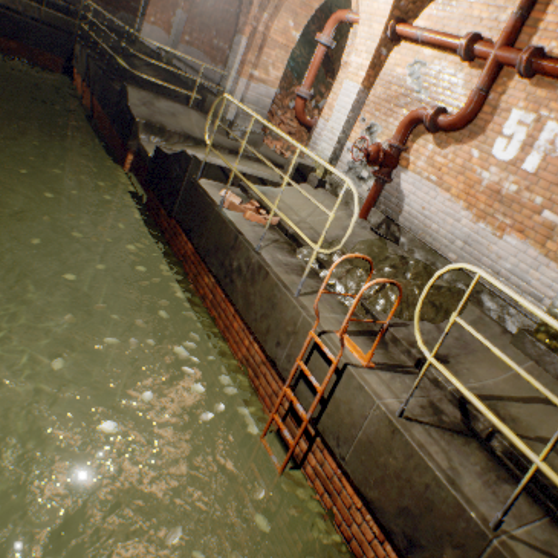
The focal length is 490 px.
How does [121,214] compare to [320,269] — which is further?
[121,214]

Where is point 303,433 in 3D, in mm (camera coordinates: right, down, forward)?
(263, 1449, 4678)

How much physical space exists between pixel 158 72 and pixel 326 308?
13014mm

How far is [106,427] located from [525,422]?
11.7 ft

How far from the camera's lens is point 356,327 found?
16.2 ft

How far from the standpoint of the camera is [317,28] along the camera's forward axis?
16.5m

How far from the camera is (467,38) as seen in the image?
5949 mm

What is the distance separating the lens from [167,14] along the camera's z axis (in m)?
17.0

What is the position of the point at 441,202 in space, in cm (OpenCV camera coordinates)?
(222, -104, 635)

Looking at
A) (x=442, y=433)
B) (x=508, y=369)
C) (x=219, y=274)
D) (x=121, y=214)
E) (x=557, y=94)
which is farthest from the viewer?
(x=121, y=214)

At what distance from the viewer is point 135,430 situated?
8.22 m

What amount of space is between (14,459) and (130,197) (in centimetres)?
460

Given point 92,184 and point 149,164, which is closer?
point 149,164

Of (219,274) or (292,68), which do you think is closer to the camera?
(219,274)

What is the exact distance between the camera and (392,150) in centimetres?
699

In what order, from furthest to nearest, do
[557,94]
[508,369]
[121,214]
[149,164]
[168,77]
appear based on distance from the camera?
1. [168,77]
2. [121,214]
3. [149,164]
4. [557,94]
5. [508,369]

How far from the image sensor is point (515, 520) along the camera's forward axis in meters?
3.14

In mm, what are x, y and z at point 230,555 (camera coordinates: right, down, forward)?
(-319, 1976, 3658)

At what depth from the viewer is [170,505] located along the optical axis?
6.84 m

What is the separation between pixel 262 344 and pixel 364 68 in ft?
16.3

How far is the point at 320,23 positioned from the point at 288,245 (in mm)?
13292

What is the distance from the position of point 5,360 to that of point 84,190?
4.94m

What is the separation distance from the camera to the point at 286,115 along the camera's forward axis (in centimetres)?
1432
